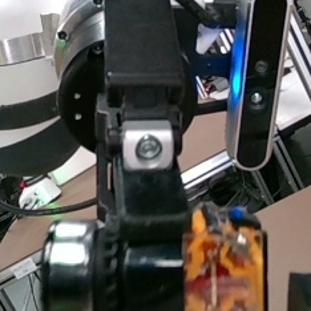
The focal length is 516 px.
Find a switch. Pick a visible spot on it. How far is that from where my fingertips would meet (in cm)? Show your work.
Where the fingertips would meet: at (140, 282), depth: about 16.4 cm
Switch: at (222, 286), depth: about 18.6 cm
Forward = object depth - fingertip depth = 18.6 - 16.4 = 2.2 cm
Right of the fingertips: about 2.8 cm
Down from the fingertips: about 1.0 cm
Straight-line distance = sqrt(forward^2 + right^2 + down^2) = sqrt(2.2^2 + 2.8^2 + 1.0^2) = 3.7 cm
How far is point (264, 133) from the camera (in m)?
0.297
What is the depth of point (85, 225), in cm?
20.4
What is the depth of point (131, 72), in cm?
22.6
